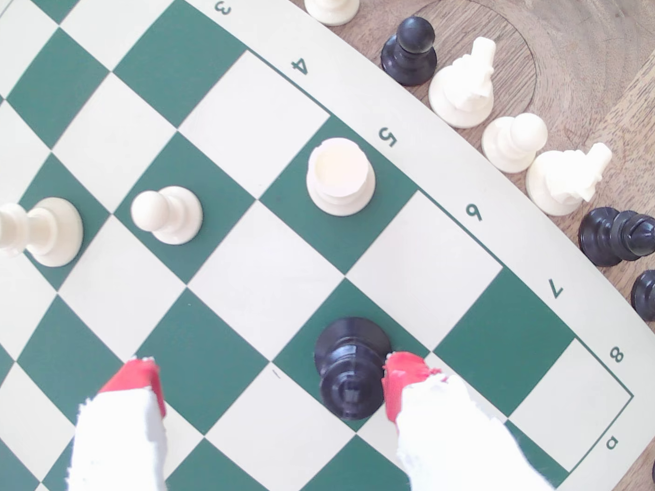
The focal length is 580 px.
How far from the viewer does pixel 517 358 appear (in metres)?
0.174

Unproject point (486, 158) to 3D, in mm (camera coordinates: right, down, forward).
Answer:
(50, -28, 174)

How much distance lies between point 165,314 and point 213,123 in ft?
0.209

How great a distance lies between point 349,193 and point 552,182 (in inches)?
2.46

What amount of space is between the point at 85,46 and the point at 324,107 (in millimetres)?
92

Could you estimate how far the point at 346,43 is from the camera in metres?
0.175

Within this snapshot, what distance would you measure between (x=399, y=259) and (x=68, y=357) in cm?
12.0

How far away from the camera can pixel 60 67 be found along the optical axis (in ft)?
0.592

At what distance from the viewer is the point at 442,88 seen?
0.165m

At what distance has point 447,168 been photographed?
17.4cm

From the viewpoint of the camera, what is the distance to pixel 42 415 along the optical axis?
182 millimetres

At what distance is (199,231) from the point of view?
0.179 meters

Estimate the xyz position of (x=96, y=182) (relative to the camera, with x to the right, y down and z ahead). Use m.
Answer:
(-0.079, -0.022, 0.181)

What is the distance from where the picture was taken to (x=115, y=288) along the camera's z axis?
18.1 centimetres

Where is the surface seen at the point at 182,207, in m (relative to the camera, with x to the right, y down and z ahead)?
(-0.044, -0.012, 0.170)

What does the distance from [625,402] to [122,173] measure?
19.1cm

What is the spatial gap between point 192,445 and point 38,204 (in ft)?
0.321

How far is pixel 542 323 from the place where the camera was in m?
0.173
